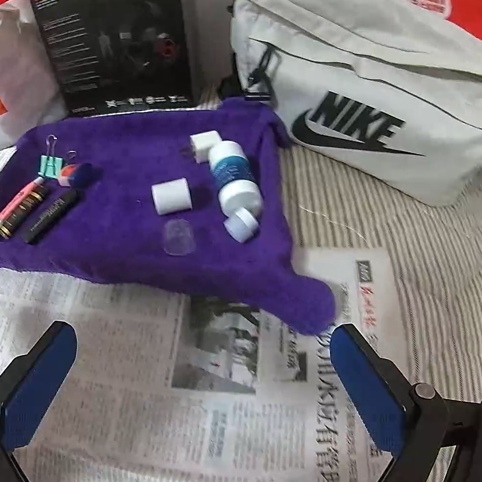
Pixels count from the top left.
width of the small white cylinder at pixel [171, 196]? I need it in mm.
About 34 millimeters.
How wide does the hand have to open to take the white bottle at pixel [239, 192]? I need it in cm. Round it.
About 3 centimeters.
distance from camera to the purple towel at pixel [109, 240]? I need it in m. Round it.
About 0.27 meters.
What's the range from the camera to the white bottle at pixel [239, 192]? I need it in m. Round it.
About 0.25 meters.
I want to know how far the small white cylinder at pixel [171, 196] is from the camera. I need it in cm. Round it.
About 26 centimeters.
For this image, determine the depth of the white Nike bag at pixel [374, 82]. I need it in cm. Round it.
About 22 centimeters.
